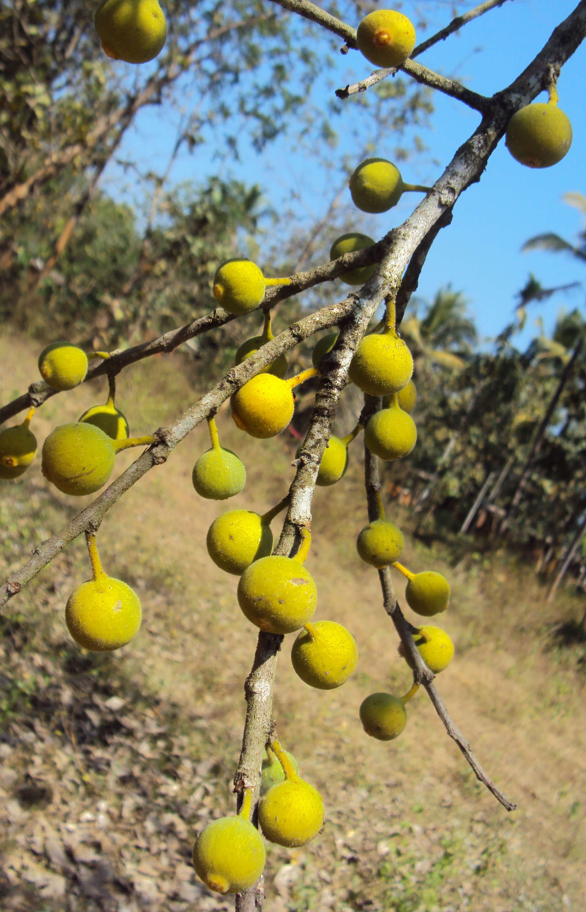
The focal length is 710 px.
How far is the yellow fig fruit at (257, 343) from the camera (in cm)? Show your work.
Endpoints: (267, 309), (267, 373)
Actual span ≈ 1.8 cm
Span in the image = 373 − 309 = 64 px
Distance from the camera = focal length × actual span ÷ span in the image = 710 × 1.8 ÷ 64 = 20.0 cm
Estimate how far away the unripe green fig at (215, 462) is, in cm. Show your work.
Endpoints: (213, 416), (213, 499)
Actual span ≈ 2.2 cm
Span in the image = 499 − 416 = 83 px
Distance from the camera = focal length × actual span ÷ span in the image = 710 × 2.2 ÷ 83 = 18.8 cm
